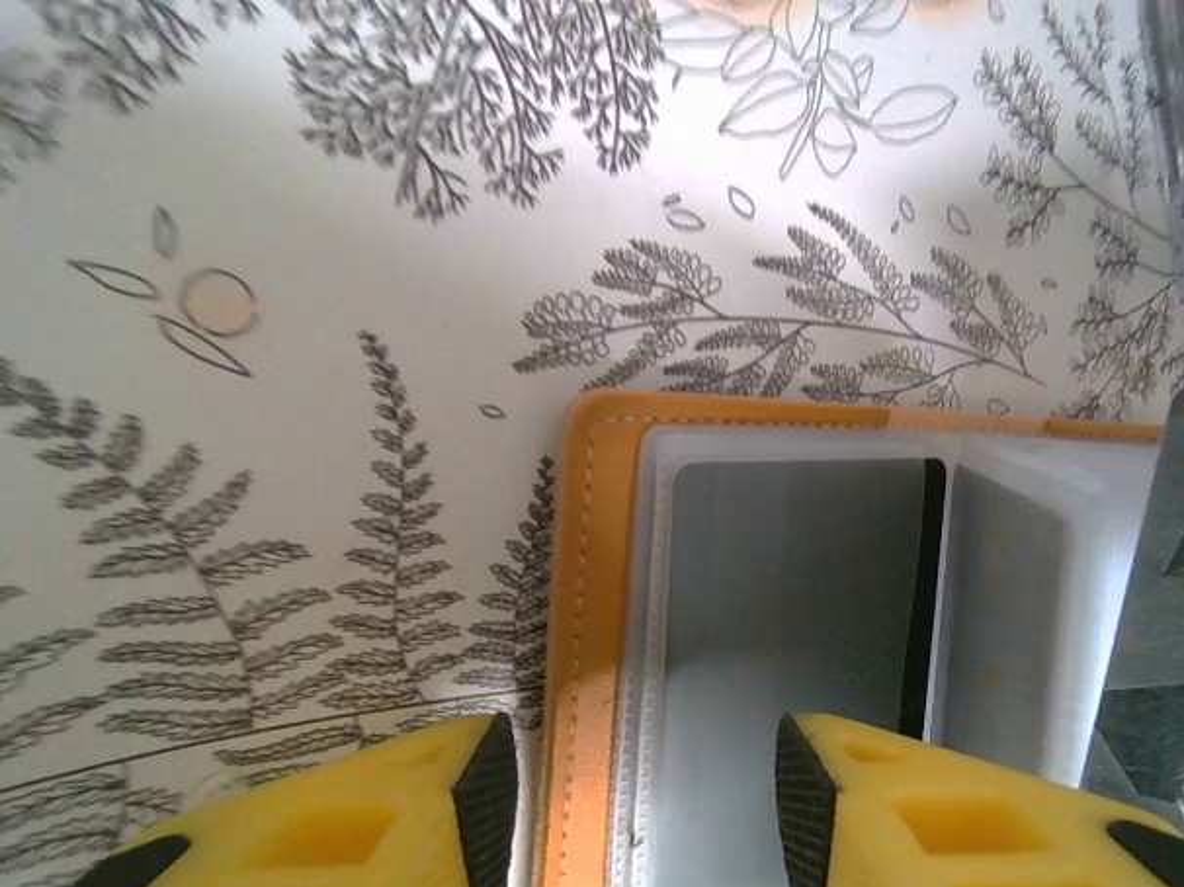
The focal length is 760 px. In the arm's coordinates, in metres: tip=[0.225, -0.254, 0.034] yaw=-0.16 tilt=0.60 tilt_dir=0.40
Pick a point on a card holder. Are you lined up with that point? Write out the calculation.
Card holder: at (585, 587)
Where the gripper would land if lowered straight down: (606, 714)
Gap right in the picture: about -0.002 m
Gap up in the picture: about 0.018 m
Picture right, in the arm's axes = (cos(yaw), sin(yaw)) = (cos(-0.16), sin(-0.16)) = (0.987, -0.159)
Picture up, in the arm's axes = (-sin(yaw), cos(yaw)) = (0.159, 0.987)
Move = gap right * picture right + gap up * picture up = -0.002 * (0.987, -0.159) + 0.018 * (0.159, 0.987) = (0.001, 0.018) m
Target = tip + move = (0.225, -0.254) + (0.001, 0.018) = (0.226, -0.236) m
Length of the move = sqrt(0.001^2 + 0.018^2) = 0.018 m
Lined up (within 0.02 m)? 0.018 < 0.02, so yes
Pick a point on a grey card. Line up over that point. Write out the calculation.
Grey card: at (1183, 587)
Where the gripper would land if lowered straight down: (606, 714)
Gap right in the picture: about 0.059 m
Gap up in the picture: about 0.019 m
Picture right, in the arm's axes = (cos(yaw), sin(yaw)) = (cos(-0.16), sin(-0.16)) = (0.987, -0.159)
Picture up, in the arm's axes = (-sin(yaw), cos(yaw)) = (0.159, 0.987)
Move = gap right * picture right + gap up * picture up = 0.059 * (0.987, -0.159) + 0.019 * (0.159, 0.987) = (0.061, 0.009) m
Target = tip + move = (0.225, -0.254) + (0.061, 0.009) = (0.286, -0.245) m
Length of the move = sqrt(0.061^2 + 0.009^2) = 0.062 m
Lined up before moving (within 0.02 m)? 0.062 >= 0.02, so no
